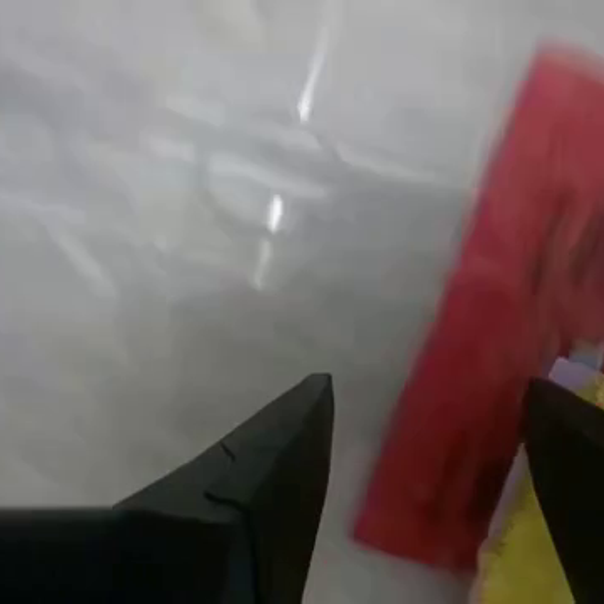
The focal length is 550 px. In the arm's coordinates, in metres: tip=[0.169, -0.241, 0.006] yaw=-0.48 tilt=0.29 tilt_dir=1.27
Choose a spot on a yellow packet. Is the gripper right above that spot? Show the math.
Yellow packet: pixel (522, 557)
Where the gripper would land: (434, 388)
Offset right in the picture ≈ 0.018 m
Offset up in the picture ≈ -0.032 m
Picture right, in the arm's axes = (cos(yaw), sin(yaw)) = (cos(-0.48), sin(-0.48)) = (0.887, -0.462)
Picture up, in the arm's axes = (-sin(yaw), cos(yaw)) = (0.462, 0.887)
Move = offset right × picture right + offset up × picture up = 0.018 × (0.887, -0.462) + (-0.032) × (0.462, 0.887) = (0.001, -0.037) m
Target = tip + move = (0.169, -0.241) + (0.001, -0.037) = (0.170, -0.278) m
Length of the move = √(0.001² + (-0.037)²) = 0.037 m
Lined up (within 0.02 m)? 0.037 ≥ 0.02, so no
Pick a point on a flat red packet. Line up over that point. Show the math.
Flat red packet: pixel (581, 319)
Where the gripper would land: (434, 388)
Offset right in the picture ≈ 0.031 m
Offset up in the picture ≈ 0.016 m
Picture right, in the arm's axes = (cos(yaw), sin(yaw)) = (cos(-0.48), sin(-0.48)) = (0.887, -0.462)
Picture up, in the arm's axes = (-sin(yaw), cos(yaw)) = (0.462, 0.887)
Move = offset right × picture right + offset up × picture up = 0.031 × (0.887, -0.462) + 0.016 × (0.462, 0.887) = (0.035, 0.000) m
Target = tip + move = (0.169, -0.241) + (0.035, 0.000) = (0.204, -0.241) m
Length of the move = √(0.035² + 0.000²) = 0.035 m
Lined up to begin with (within 0.02 m)? 0.035 ≥ 0.02, so no
